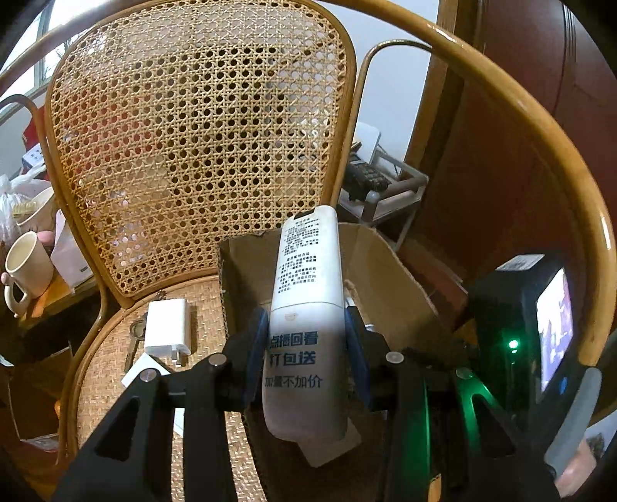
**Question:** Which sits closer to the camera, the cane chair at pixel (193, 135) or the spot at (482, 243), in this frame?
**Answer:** cane chair at pixel (193, 135)

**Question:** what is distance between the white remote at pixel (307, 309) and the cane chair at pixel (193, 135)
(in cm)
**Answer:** 21.9

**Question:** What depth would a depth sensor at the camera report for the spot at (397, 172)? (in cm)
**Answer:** 83.7

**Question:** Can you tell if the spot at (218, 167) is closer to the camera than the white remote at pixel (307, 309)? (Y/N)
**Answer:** N

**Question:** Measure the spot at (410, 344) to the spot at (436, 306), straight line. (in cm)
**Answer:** 79.5

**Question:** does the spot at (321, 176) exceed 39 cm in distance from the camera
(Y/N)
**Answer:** N

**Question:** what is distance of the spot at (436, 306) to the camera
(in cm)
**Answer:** 86.0

